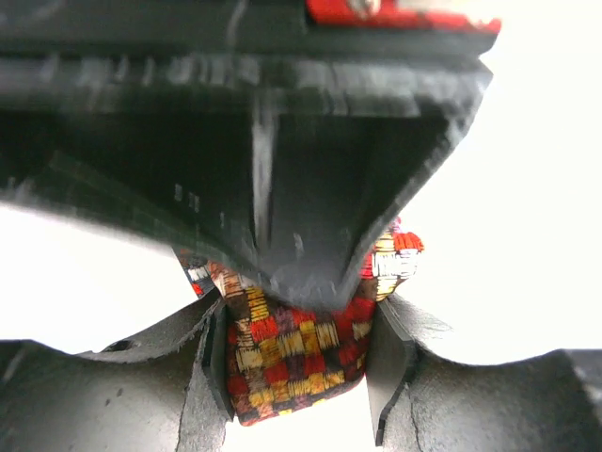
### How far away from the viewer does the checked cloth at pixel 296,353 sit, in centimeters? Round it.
Around 11 centimeters

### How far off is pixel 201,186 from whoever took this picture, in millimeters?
Around 64 millimeters

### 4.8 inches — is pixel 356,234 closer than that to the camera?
Yes

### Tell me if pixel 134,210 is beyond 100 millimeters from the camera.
No

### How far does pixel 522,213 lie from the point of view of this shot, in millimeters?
Around 170 millimeters

